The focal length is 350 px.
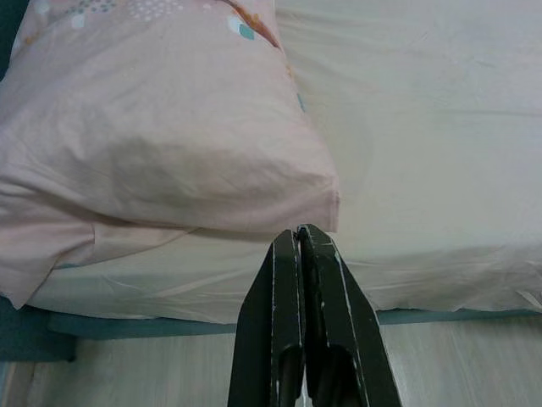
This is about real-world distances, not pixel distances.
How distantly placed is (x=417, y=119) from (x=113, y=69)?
39.5 cm

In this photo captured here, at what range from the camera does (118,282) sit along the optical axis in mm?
414

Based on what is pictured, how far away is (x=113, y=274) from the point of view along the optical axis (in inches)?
15.98

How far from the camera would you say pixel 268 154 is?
319 mm

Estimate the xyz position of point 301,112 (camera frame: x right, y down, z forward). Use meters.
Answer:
(0.038, -0.098, 0.379)

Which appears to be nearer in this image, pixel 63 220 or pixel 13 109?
pixel 13 109

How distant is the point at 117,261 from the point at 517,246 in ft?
1.584

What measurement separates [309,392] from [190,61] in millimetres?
356

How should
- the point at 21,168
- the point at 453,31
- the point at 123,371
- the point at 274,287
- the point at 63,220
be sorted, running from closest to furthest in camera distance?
the point at 274,287
the point at 21,168
the point at 63,220
the point at 453,31
the point at 123,371

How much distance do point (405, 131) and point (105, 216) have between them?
15.84 inches

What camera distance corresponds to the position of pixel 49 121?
0.312 m

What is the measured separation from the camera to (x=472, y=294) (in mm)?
496

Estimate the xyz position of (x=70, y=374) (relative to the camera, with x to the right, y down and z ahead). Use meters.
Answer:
(-0.435, 0.386, 0.748)

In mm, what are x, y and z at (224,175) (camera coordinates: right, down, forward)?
(-41, -24, 322)

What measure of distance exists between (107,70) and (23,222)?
0.583ft

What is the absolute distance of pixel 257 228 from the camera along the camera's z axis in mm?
371

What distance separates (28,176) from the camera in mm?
308

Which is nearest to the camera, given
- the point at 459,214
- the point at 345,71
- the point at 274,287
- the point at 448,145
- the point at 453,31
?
the point at 274,287

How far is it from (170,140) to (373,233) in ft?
0.836

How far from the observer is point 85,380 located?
29.27 inches

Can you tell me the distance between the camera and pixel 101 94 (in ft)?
1.073

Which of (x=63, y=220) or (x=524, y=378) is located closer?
(x=63, y=220)
